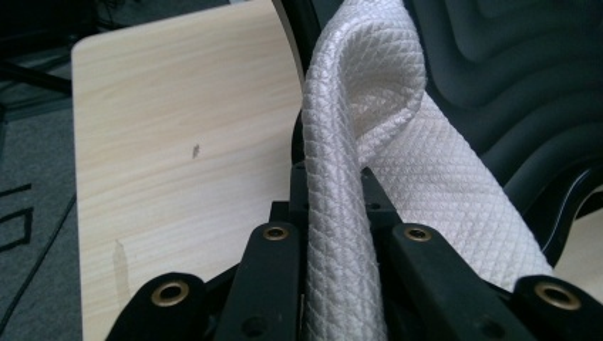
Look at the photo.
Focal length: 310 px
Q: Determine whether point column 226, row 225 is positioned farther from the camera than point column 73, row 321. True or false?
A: False
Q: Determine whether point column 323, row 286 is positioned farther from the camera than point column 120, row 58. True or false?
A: False
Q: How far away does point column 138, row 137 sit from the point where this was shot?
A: 0.31 meters
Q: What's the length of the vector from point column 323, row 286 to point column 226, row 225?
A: 0.21 meters
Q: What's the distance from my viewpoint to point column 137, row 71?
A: 0.35 meters
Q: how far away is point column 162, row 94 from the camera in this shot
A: 0.34 meters
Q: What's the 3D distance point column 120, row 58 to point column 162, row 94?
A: 0.09 meters
